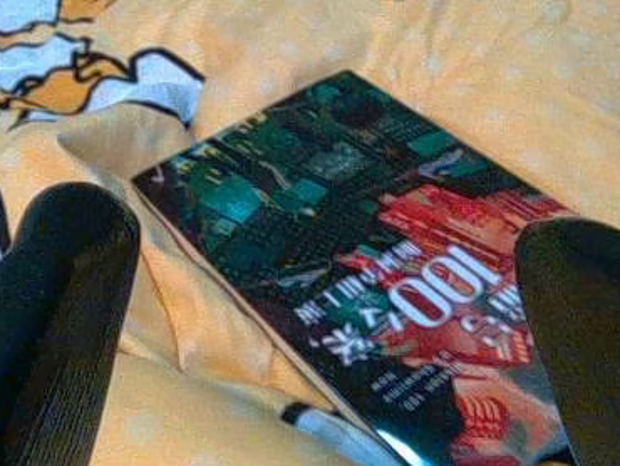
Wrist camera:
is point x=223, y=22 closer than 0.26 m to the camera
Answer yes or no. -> no
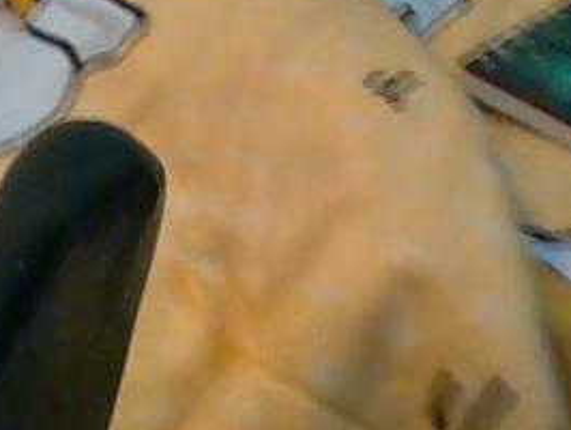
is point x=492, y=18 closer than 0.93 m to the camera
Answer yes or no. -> yes
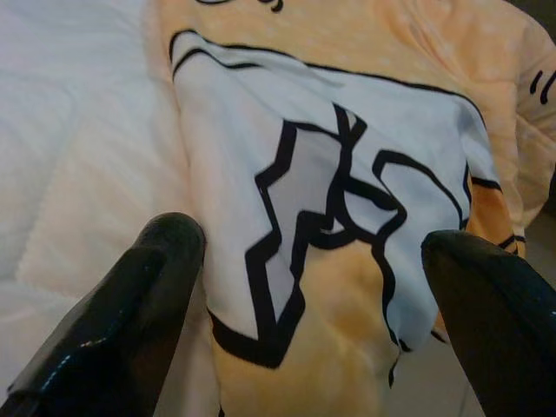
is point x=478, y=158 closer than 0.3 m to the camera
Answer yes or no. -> yes
